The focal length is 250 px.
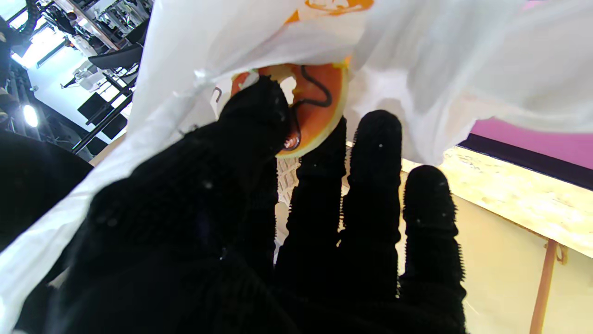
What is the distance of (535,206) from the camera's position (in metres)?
0.317

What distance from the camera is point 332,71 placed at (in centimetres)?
10.2

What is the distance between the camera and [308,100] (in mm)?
102

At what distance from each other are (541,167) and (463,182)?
8.24 inches

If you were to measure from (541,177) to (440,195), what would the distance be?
0.888 feet

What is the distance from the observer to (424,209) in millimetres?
112

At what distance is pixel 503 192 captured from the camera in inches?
13.35

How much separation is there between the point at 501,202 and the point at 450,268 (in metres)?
0.341

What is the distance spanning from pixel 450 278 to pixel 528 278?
0.397 metres

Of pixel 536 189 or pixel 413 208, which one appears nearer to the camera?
pixel 413 208

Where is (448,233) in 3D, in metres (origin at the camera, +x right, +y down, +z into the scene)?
(0.068, 0.027, 0.110)

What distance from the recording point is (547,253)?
37.0 centimetres

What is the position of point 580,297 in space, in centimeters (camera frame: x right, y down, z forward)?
(39.1, 17.2, 33.5)

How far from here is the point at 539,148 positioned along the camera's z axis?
0.634 feet

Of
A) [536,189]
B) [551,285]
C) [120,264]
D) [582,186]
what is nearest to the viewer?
[120,264]

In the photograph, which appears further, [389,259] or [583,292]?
[583,292]

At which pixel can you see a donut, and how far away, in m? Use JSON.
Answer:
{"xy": [308, 109], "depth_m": 0.102}

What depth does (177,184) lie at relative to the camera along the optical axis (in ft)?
0.170
